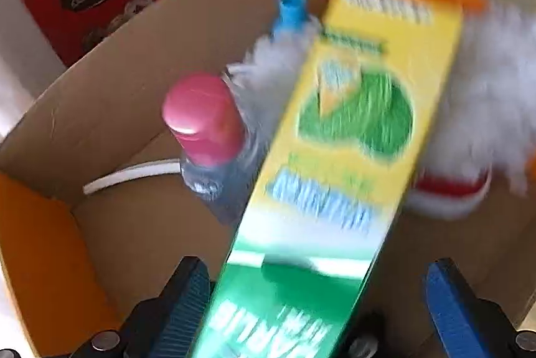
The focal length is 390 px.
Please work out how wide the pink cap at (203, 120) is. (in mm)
27 mm
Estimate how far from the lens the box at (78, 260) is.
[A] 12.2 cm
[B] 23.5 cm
[B] 23.5 cm
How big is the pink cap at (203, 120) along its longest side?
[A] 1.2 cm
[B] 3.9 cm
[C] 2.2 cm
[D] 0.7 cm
[B] 3.9 cm
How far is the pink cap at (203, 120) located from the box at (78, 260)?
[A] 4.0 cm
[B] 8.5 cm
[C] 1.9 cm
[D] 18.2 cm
[D] 18.2 cm
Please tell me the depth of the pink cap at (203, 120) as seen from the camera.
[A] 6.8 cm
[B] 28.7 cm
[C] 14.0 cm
[C] 14.0 cm
